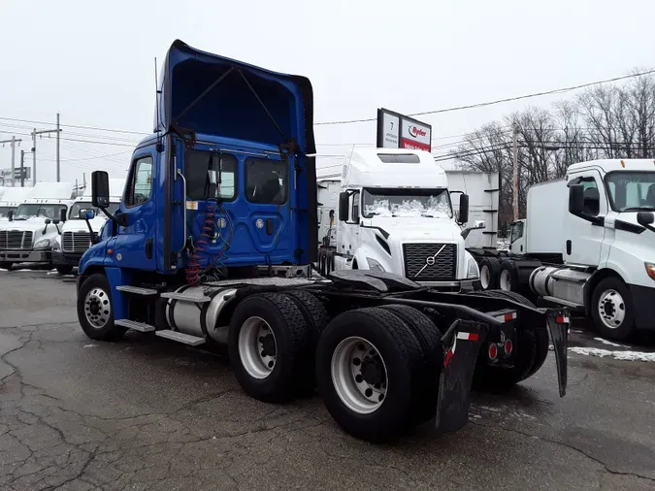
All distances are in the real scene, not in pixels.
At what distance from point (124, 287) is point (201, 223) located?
1.36m

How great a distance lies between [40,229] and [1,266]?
274 centimetres

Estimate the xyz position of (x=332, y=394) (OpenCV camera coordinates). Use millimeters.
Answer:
(39, 1193, 4316)

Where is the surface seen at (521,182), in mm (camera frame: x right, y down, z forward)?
(19535, -6300, 54250)

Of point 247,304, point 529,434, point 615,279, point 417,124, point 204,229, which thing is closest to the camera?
point 529,434

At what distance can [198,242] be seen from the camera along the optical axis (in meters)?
6.50

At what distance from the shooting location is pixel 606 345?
7.89m

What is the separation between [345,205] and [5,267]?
52.3 feet

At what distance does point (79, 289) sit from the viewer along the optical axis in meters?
7.77

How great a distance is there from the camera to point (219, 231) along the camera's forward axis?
6.75 metres

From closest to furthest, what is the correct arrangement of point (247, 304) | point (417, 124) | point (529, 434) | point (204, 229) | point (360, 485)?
point (360, 485), point (529, 434), point (247, 304), point (204, 229), point (417, 124)

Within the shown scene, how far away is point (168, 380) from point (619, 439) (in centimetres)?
427

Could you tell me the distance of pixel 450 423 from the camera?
3.67 metres

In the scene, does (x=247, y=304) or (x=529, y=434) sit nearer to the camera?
(x=529, y=434)

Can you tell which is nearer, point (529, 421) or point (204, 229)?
point (529, 421)

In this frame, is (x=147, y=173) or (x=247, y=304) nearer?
(x=247, y=304)

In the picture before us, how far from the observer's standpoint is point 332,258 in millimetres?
13562

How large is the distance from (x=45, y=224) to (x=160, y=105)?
1587 centimetres

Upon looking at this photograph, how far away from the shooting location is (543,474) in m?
3.63

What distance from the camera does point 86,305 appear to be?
762 centimetres

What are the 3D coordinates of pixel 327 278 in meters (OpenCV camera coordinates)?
(0.00, 0.38, 6.04)

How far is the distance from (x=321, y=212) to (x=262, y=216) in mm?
10141

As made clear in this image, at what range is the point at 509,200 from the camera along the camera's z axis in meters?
54.1
